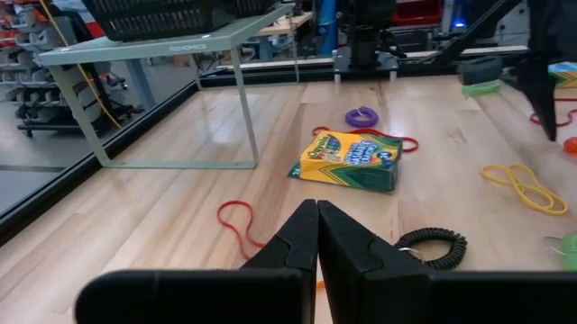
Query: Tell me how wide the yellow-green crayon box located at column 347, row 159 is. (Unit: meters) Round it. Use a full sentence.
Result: From the image, the width of the yellow-green crayon box located at column 347, row 159 is estimated at 0.10 meters.
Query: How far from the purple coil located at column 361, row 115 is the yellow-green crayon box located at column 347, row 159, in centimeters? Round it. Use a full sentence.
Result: Measured point to point, the yellow-green crayon box located at column 347, row 159 and the purple coil located at column 361, row 115 are 15 centimeters apart.
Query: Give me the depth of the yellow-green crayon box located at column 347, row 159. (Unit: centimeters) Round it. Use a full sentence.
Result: The yellow-green crayon box located at column 347, row 159 is at a depth of 31 centimeters.
